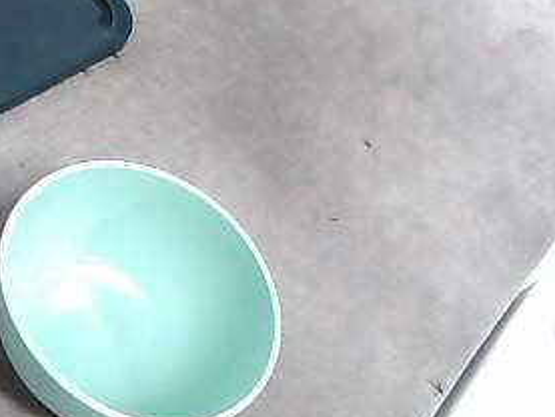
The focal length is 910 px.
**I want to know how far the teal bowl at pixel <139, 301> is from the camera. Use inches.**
roughly 16.2 in

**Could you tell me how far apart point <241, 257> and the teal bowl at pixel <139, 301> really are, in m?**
roughly 0.052 m

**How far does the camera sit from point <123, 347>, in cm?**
roughly 39.6 cm

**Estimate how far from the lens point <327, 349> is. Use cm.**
roughly 46.2 cm

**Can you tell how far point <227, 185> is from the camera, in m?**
roughly 0.490 m

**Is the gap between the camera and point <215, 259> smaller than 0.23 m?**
no

